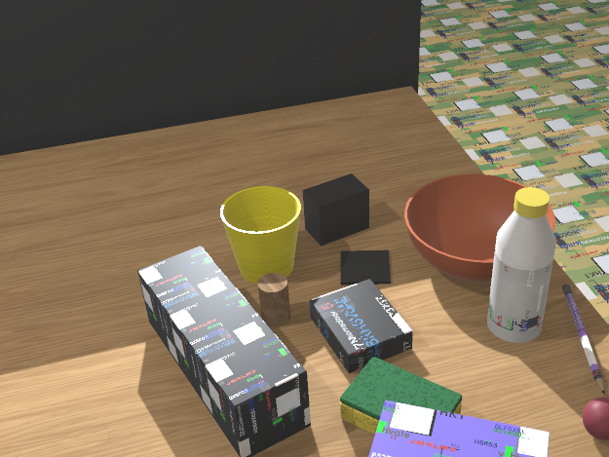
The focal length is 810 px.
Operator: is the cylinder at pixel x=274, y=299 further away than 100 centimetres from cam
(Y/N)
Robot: N
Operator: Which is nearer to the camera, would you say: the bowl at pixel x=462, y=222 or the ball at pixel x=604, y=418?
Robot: ball
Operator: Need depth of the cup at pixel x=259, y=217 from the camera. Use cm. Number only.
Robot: 91
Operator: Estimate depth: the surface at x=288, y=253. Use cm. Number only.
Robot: 87
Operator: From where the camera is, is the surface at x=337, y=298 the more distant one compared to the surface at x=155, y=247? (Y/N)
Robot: N
